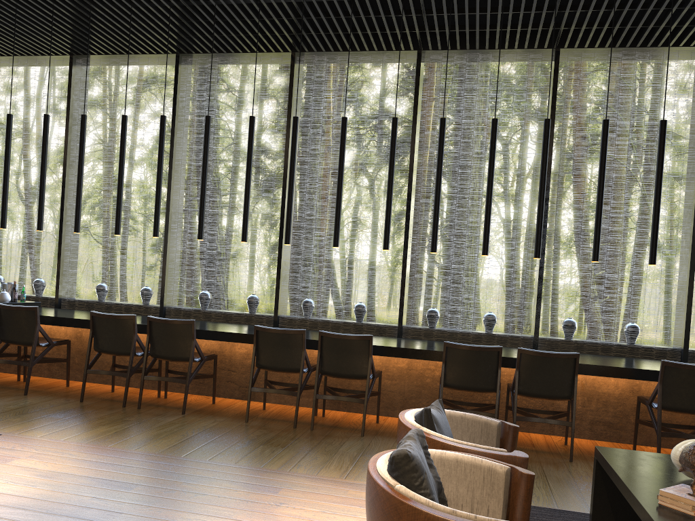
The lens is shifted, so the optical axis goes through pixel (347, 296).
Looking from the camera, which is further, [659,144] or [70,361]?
[70,361]

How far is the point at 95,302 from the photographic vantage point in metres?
7.77

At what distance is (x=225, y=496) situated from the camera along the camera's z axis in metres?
3.34

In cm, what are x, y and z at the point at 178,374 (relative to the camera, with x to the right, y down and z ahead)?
(-161, 75, 573)

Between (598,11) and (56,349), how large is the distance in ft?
21.1

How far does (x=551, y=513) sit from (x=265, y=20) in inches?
234

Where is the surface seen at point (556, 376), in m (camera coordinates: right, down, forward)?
(1.62, 0.62, 4.66)

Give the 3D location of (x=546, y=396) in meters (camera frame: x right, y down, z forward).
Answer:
(1.56, 0.79, 4.72)

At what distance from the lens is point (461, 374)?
15.8ft

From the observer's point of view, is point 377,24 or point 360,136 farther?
point 360,136

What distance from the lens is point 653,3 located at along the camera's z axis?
17.7 ft

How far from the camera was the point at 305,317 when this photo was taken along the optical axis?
7181 mm

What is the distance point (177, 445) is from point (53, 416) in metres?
1.29

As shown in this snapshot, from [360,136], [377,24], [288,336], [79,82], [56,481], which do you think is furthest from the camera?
[360,136]

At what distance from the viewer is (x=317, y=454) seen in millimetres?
4278

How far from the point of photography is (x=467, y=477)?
237cm

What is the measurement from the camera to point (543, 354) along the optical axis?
4.61 metres

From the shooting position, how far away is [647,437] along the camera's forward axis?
17.2 ft

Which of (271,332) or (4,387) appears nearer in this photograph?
(271,332)

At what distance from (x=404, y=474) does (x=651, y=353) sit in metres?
5.39

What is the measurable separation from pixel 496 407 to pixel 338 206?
241 cm

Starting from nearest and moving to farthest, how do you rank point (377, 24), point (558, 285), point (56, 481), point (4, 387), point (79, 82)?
point (56, 481)
point (4, 387)
point (377, 24)
point (79, 82)
point (558, 285)

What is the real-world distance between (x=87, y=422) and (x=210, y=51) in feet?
15.6
